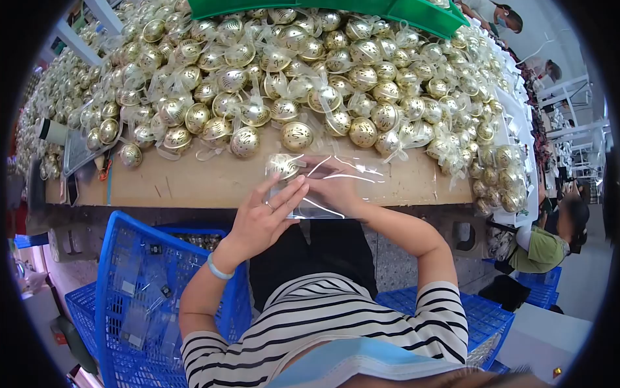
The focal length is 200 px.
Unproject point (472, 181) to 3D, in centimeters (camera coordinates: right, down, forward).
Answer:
(47.8, -3.9, 44.5)

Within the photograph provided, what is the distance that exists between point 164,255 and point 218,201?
0.61 metres

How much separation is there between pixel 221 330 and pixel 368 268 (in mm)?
548

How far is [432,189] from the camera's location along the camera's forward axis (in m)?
0.43

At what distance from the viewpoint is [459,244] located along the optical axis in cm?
129.0

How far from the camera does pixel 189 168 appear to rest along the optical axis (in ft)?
1.16

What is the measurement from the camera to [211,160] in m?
0.36

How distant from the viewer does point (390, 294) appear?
45.07 inches

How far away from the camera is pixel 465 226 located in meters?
1.33

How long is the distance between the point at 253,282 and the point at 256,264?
5.2cm

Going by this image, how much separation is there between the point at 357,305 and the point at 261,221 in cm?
19.4

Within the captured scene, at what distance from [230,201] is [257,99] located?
0.20 m

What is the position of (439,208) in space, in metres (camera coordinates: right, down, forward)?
(0.891, 0.097, 1.169)

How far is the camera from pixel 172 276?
66.6 cm

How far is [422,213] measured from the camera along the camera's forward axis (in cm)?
126.6

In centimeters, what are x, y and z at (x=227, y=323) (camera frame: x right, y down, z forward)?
(-28.4, 43.8, 53.5)

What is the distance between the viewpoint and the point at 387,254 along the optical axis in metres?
1.20
